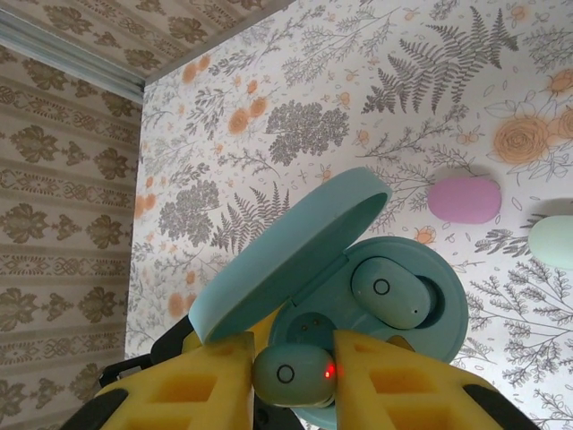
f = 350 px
1. Is the spot at pixel (356, 324) at less than 200 millimetres from the camera? Answer yes or no.
yes
2. closest to cam between the spot at pixel (260, 394) and the spot at pixel (204, 48)? Reply in plain English.
The spot at pixel (260, 394).
3. How far away does the spot at pixel (4, 190) sit from the point where this was shot, in mm? Reply in plain English.
Roughly 573 millimetres from the viewpoint.
